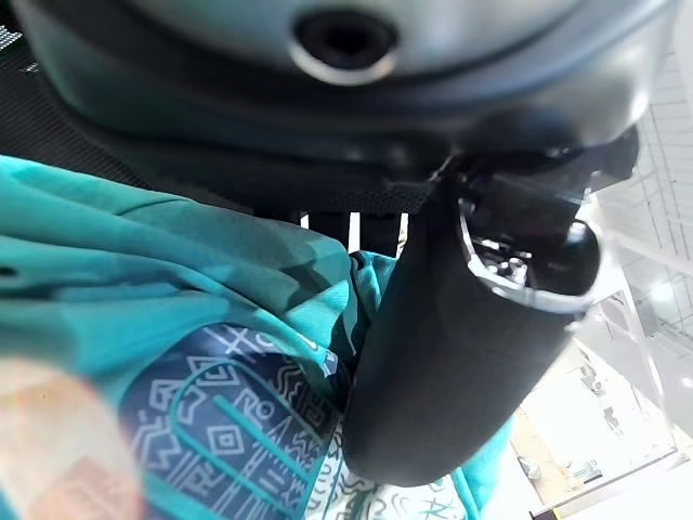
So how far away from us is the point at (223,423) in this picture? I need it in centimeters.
8.3 centimeters

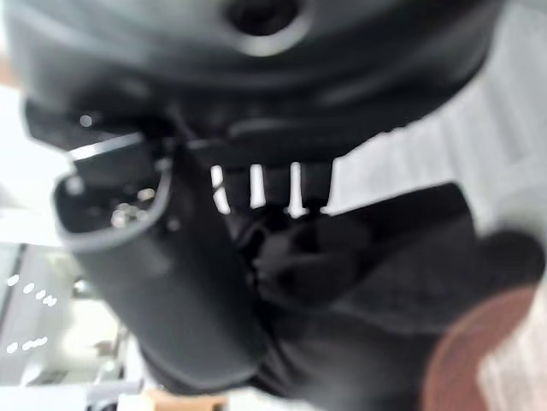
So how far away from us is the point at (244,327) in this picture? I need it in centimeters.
7.5 centimeters

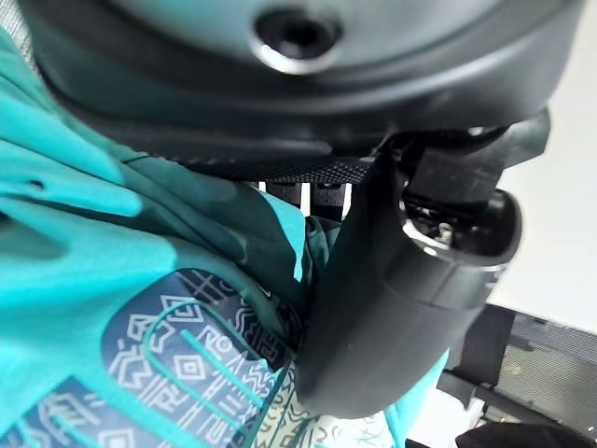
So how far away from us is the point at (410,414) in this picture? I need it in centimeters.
11.1 centimeters

